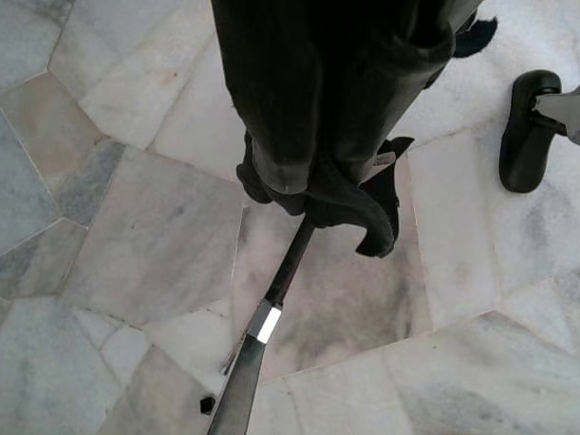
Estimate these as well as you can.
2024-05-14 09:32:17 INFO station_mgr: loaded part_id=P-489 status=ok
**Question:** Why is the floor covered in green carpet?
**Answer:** It isn't, it's pale stone tile.

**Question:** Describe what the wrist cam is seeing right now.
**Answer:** A dark gripper-like object hangs over a floor of irregular pale stone tiles, with a thin rod that has a shiny metal band below it and a black rounded piece off to the right.

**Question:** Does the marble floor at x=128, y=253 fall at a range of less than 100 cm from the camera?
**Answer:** yes

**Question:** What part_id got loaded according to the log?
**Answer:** The loaded part_id is P-489.

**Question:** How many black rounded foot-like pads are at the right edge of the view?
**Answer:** There is one at the right edge.

